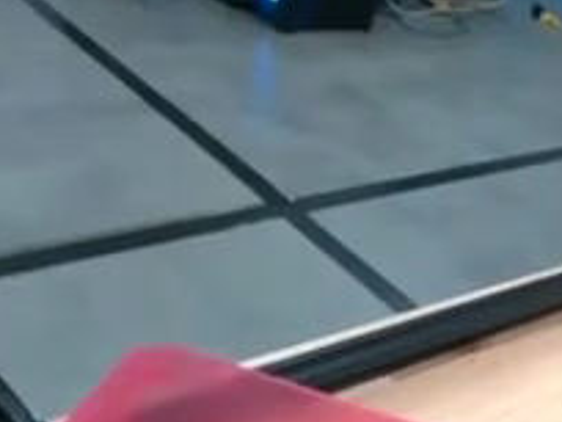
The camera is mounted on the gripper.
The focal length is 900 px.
The point at (483, 164) is how far from the camera? [feet] Return JSON.
Answer:
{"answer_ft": 9}
I want to know how far the point at (152, 213) is from the camera. [feet] Return JSON.
Answer:
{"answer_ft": 7}
What distance is the point at (50, 139) from the camera at? [feet] Return JSON.
Answer:
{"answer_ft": 8}
Compute the depth of the point at (282, 216) in camera coordinates. [feet] Return JSON.
Answer:
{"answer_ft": 8}
distance from camera to the point at (185, 144)? [feet] Return JSON.
Answer:
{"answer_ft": 8}
What is the depth value of the point at (73, 155)? [feet] Return JSON.
Answer:
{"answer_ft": 8}
Please report the distance between the lens and the point at (241, 139). [feet] Return JSON.
Answer:
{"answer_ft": 9}
